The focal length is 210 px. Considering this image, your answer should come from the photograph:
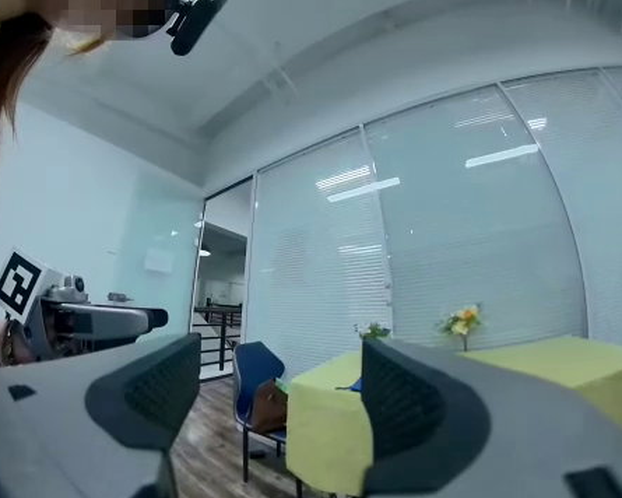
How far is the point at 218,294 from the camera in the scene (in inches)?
98.28

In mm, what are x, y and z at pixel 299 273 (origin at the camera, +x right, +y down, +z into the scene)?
(-77, 175, 1498)

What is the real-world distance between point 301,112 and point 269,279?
1623 millimetres

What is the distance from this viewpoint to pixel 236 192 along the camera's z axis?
229.7 centimetres

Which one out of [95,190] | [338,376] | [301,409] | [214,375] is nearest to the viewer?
[301,409]

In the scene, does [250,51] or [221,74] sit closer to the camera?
[250,51]

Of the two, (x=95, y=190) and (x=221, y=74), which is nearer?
(x=95, y=190)

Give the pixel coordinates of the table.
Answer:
(330,435)

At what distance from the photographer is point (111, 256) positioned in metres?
1.393

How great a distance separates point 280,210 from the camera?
1723 mm

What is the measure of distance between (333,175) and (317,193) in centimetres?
18.1

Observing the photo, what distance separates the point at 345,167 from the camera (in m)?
1.507

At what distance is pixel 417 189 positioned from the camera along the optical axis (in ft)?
3.992

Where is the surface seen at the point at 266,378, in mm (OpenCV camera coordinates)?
(-242, 777, 1139)

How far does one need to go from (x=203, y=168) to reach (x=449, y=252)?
279.7 cm

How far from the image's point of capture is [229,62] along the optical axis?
1647 mm

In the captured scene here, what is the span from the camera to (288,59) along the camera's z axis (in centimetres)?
171.5

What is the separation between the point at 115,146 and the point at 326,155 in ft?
7.062

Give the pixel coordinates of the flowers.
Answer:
(463, 323)
